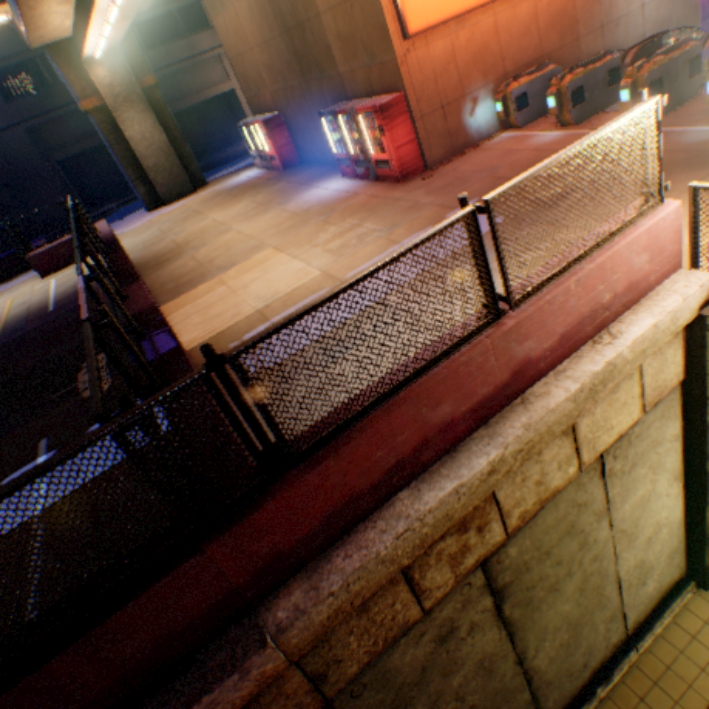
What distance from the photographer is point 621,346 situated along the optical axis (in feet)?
17.0

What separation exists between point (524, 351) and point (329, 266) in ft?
19.0

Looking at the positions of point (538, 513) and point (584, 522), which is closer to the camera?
point (538, 513)

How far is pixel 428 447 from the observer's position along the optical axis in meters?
4.74

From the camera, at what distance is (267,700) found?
454cm

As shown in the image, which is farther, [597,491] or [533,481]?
[597,491]

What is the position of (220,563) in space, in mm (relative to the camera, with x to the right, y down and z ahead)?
(-1045, 1625, 4030)

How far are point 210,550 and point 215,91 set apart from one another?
34.6m

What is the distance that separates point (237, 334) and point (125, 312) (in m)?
1.95

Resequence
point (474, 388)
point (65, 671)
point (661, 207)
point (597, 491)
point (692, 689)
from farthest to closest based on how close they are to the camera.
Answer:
point (692, 689) → point (597, 491) → point (661, 207) → point (474, 388) → point (65, 671)

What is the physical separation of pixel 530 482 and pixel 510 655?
2.73 metres

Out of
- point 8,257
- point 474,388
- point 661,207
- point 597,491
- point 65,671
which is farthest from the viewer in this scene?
point 8,257

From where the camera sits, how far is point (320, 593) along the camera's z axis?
4225 mm

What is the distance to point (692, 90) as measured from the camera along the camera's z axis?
10.3 meters

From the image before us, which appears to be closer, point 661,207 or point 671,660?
point 661,207

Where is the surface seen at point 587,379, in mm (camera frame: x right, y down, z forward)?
(2409, 245, 5022)

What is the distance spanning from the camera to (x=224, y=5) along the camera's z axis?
58.1ft

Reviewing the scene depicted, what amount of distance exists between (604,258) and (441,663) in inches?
192

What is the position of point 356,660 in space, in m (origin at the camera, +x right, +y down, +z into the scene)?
(0.03, 2.93, 4.95)

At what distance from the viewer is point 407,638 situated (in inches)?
209

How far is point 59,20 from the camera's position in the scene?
14.6m

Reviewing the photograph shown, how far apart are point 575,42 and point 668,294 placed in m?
12.1

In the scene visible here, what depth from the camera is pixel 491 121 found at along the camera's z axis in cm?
1330
